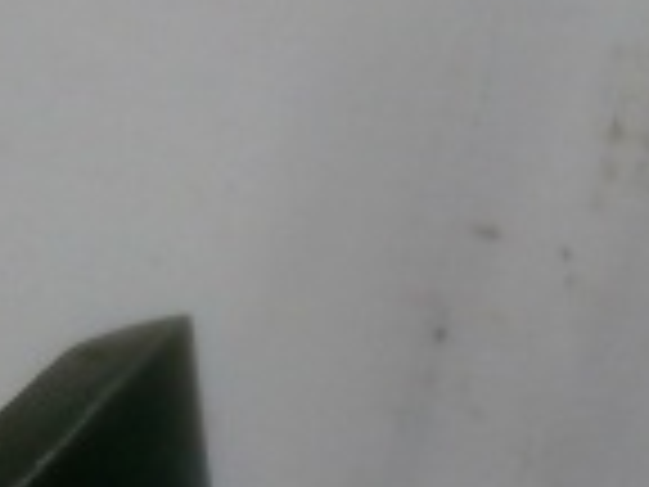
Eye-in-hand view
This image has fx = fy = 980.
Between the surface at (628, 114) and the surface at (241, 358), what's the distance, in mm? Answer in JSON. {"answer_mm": 131}
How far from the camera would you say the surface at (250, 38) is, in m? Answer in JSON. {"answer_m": 0.31}
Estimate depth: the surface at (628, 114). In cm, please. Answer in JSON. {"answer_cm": 27}
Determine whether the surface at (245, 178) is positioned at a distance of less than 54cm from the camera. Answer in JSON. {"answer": true}
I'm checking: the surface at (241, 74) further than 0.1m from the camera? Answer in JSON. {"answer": true}
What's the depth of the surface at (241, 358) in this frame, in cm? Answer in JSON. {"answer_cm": 29}
